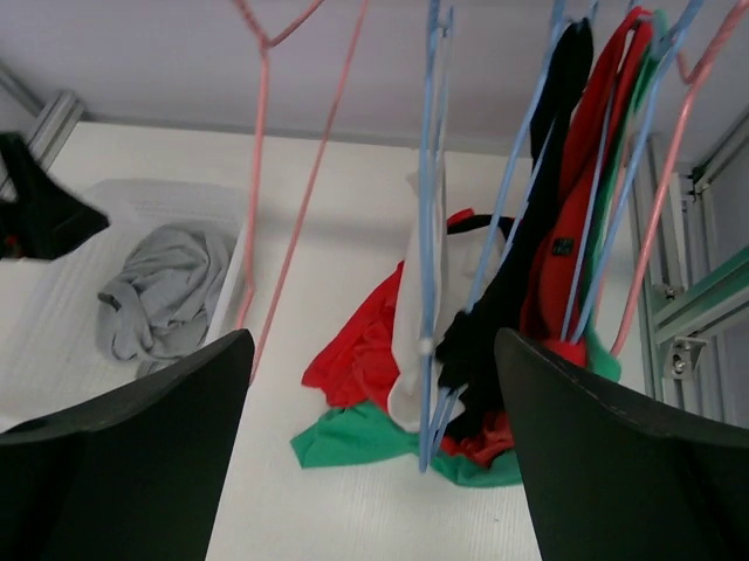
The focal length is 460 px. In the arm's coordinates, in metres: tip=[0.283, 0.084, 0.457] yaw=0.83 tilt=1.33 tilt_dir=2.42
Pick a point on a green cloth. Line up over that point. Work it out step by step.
Green cloth: pixel (357, 435)
Where the gripper would land: (411, 459)
Error right in the image: about -0.063 m
Error up in the image: about 0.025 m
Image right, in the arm's axes = (cos(yaw), sin(yaw)) = (cos(0.83), sin(0.83)) = (0.675, 0.738)
Image up, in the arm's axes = (-sin(yaw), cos(yaw)) = (-0.738, 0.675)
Move = error right * image right + error up * image up = -0.063 * (0.675, 0.738) + 0.025 * (-0.738, 0.675) = (-0.061, -0.030) m
Target = tip + move = (0.283, 0.084) + (-0.061, -0.030) = (0.222, 0.054) m
Length of the move = sqrt((-0.061)^2 + (-0.030)^2) = 0.068 m
Already lined up (within 0.02 m)? 0.068 >= 0.02, so no
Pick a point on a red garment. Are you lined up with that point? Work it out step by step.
Red garment: pixel (552, 271)
Where the gripper would land: (411, 459)
Error right in the image: about 0.126 m
Error up in the image: about 0.121 m
Image right, in the arm's axes = (cos(yaw), sin(yaw)) = (cos(0.83), sin(0.83)) = (0.675, 0.738)
Image up, in the arm's axes = (-sin(yaw), cos(yaw)) = (-0.738, 0.675)
Move = error right * image right + error up * image up = 0.126 * (0.675, 0.738) + 0.121 * (-0.738, 0.675) = (-0.004, 0.175) m
Target = tip + move = (0.283, 0.084) + (-0.004, 0.175) = (0.279, 0.259) m
Length of the move = sqrt((-0.004)^2 + 0.175^2) = 0.175 m
Lined up (within 0.02 m)? 0.175 >= 0.02, so no
